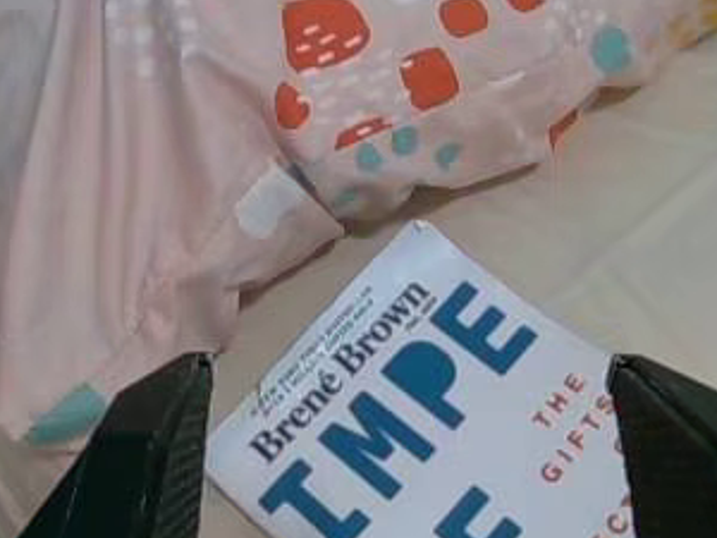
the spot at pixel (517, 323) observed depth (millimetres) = 408
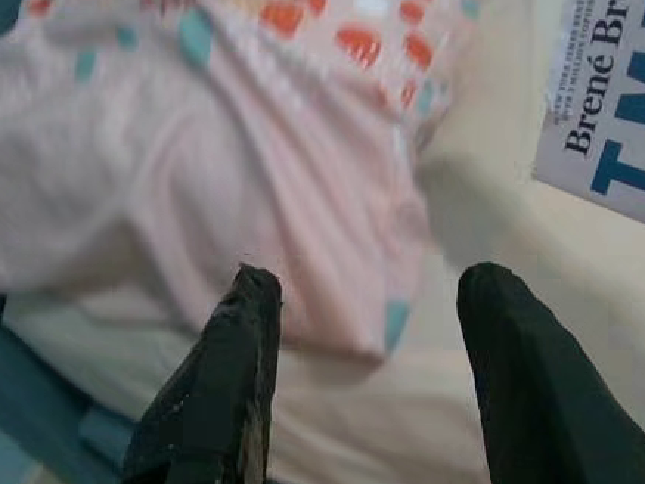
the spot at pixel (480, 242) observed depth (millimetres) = 411
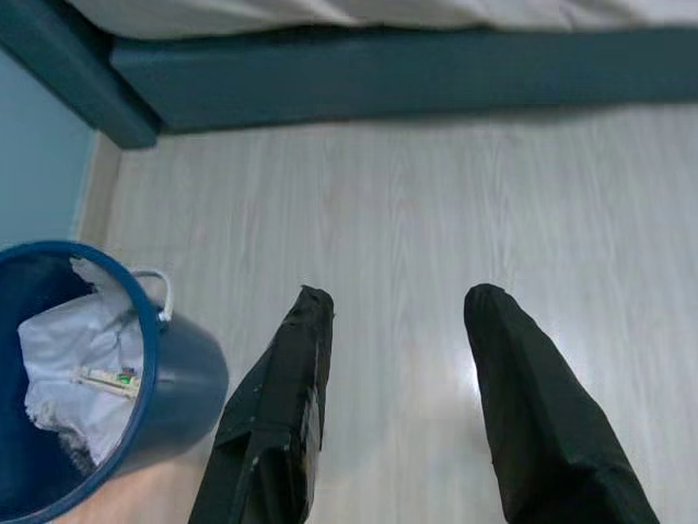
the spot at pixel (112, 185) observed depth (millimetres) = 831
